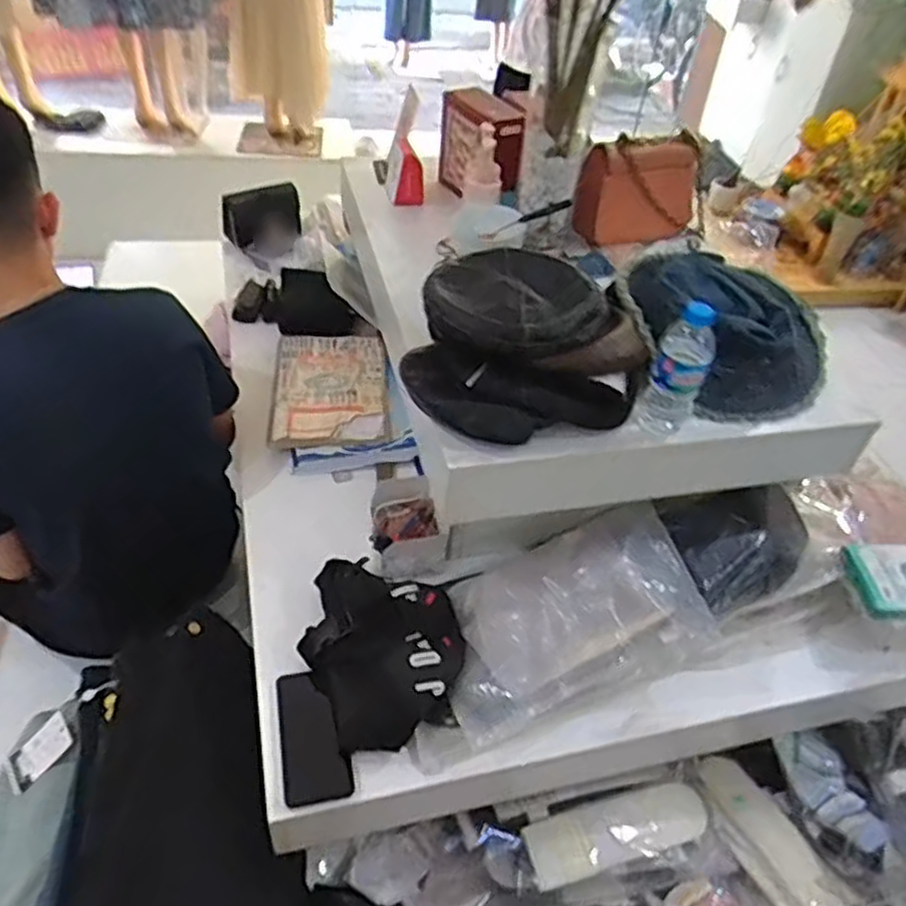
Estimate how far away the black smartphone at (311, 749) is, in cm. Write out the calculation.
Edges: (297, 673), (319, 804)
Real size across the line of sight ≈ 15.9 cm
Size in the image = sqrt((319 - 297)^2 + (804 - 673)^2) = 133 px
Focal length ≈ 750 px
Distance from the camera = focal length * real size / size in the image = 750 * 15.9 / 133 = 89.7 cm
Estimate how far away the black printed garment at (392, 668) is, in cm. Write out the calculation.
Edges: (350, 561), (350, 754)
Real size across the line of sight ≈ 24.7 cm
Size in the image = 754 - 561 = 193 px
Distance from the camera = focal length * real size / size in the image = 750 * 24.7 / 193 = 96.0 cm
